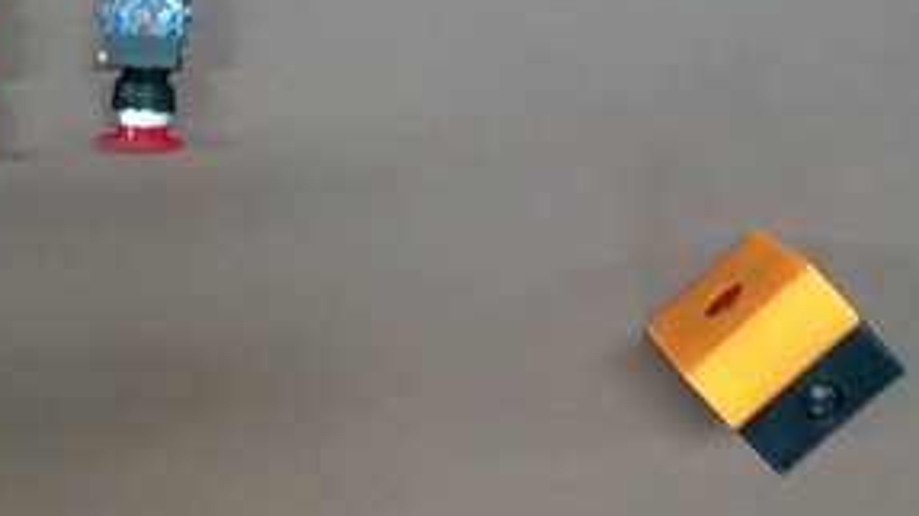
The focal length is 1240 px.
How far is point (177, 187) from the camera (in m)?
0.595
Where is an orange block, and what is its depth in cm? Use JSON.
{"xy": [763, 312], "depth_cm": 52.9}
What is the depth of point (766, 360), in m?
0.529
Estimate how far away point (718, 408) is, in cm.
53.4
